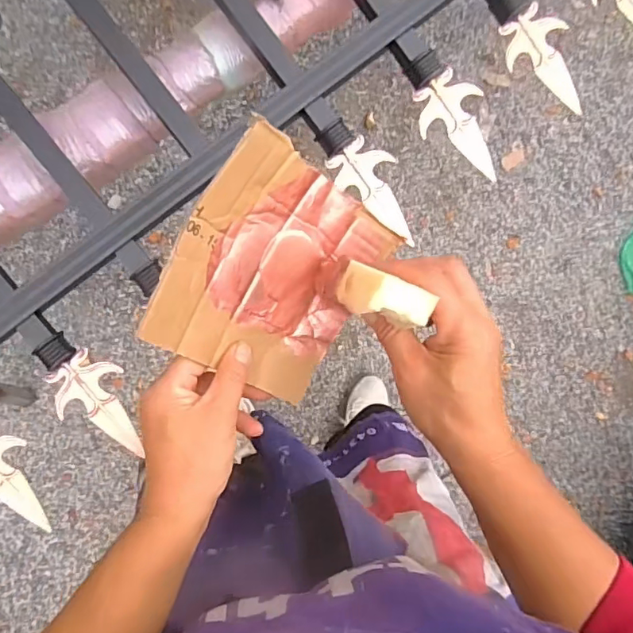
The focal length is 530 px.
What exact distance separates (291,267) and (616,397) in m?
1.23

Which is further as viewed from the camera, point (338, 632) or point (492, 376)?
point (492, 376)

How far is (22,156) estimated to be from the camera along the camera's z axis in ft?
1.92

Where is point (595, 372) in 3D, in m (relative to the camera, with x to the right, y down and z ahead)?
(0.659, 0.133, 1.335)

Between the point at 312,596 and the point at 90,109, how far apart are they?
1.857ft

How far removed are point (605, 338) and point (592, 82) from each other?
606mm

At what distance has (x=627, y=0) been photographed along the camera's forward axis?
68.8cm

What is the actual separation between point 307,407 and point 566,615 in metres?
0.90

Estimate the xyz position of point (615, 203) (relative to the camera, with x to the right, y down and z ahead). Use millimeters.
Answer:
(707, -269, 1341)

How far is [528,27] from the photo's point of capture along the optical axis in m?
0.67

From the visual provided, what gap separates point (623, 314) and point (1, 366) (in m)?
1.44

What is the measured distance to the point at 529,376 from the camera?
1.31 m

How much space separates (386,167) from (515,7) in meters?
0.60

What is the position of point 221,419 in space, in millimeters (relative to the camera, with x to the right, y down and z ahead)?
(-63, 68, 346)

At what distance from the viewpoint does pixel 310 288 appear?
1.311 feet

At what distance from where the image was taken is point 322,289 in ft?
1.32

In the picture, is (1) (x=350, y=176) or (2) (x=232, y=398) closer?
(2) (x=232, y=398)

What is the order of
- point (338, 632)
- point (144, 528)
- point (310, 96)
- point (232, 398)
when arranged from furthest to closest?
point (310, 96) > point (232, 398) > point (144, 528) > point (338, 632)

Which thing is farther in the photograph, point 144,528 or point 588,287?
point 588,287

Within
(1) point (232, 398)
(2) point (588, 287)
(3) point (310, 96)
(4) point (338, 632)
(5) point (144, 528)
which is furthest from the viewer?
(2) point (588, 287)

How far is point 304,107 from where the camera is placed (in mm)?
607

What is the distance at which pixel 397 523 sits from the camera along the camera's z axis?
1.645 feet

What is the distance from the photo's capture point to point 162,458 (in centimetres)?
32.6
